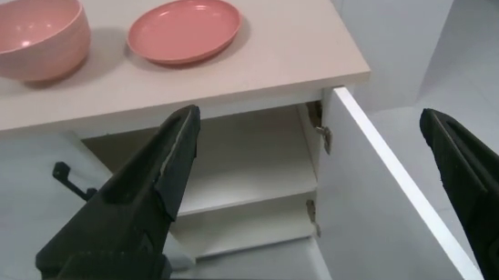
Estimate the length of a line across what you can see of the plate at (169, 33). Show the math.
True size ≈ 17.2 cm
Opposite edges: (128, 40), (240, 22)
Size in the image = √((240 − 128)² + (40 − 22)²) = 113 px
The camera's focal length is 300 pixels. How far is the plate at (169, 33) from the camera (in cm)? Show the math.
Depth = focal length × true size / size in the image = 300 × 17.2 / 113 = 45.7 cm
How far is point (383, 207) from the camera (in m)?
0.41
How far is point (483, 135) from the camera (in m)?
1.37
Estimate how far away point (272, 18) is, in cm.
52.6
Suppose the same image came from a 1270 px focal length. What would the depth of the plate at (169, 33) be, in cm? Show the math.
Depth = focal length × true size / size in the image = 1270 × 17.2 / 113 = 193.3 cm
